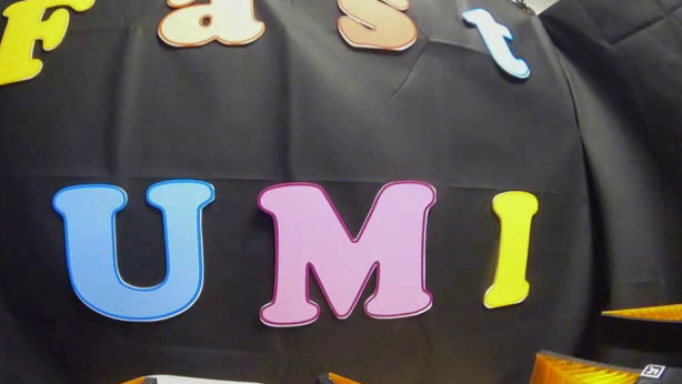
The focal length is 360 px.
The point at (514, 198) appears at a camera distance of 0.782 m.
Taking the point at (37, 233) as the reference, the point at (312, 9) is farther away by 0.222 m.
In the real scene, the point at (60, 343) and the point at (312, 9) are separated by 1.050 m, point to point.
